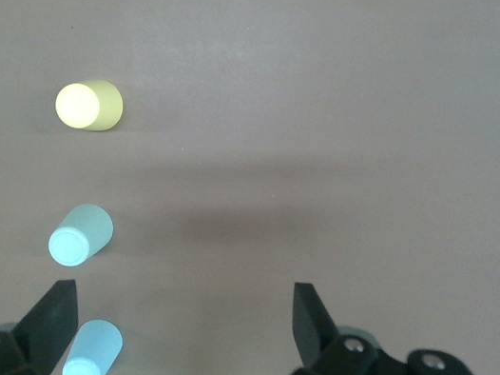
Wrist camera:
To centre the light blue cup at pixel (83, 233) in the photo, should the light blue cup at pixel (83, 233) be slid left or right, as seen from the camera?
right
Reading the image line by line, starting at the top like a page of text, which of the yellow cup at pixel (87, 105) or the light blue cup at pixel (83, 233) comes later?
the light blue cup
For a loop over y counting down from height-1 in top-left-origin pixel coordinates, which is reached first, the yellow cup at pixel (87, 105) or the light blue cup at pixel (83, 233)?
the light blue cup
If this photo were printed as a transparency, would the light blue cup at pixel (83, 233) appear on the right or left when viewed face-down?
right
